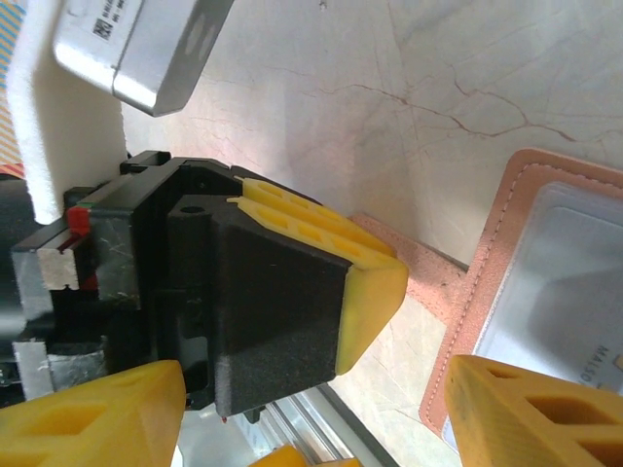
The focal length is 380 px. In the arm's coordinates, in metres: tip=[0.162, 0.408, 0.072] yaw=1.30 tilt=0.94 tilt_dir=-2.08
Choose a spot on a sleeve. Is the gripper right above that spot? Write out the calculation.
Sleeve: pixel (603, 365)
Where the gripper would land: (449, 314)
Gap right in the image ≈ 0.042 m
Gap up in the image ≈ 0.004 m
Image right, in the arm's axes = (cos(yaw), sin(yaw)) = (cos(1.30), sin(1.30)) = (0.267, 0.964)
Image up, in the arm's axes = (-sin(yaw), cos(yaw)) = (-0.964, 0.267)
Move = gap right × image right + gap up × image up = 0.042 × (0.267, 0.964) + 0.004 × (-0.964, 0.267) = (0.007, 0.042) m
Goal = tip + move = (0.162, 0.408) + (0.007, 0.042) = (0.169, 0.450) m
Distance to move = √(0.007² + 0.042²) = 0.043 m
Lined up (within 0.02 m)? 0.043 ≥ 0.02, so no
